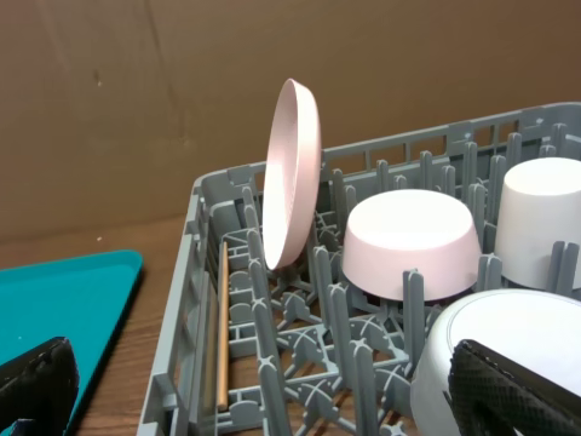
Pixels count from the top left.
[request] Please report the distance between the lens and the point at column 124, row 18.
[reply] 51.1 centimetres.
[request] The point at column 461, row 303 or the point at column 408, row 210: which one is farther away from the camera?
[reply] The point at column 408, row 210.
[request] What's the depth to the point at column 249, row 367?
[reply] 32.3 centimetres.
[request] Taking depth into account, what's the distance between the point at column 124, row 18 and the point at column 461, row 303?
[reply] 53.4 centimetres.
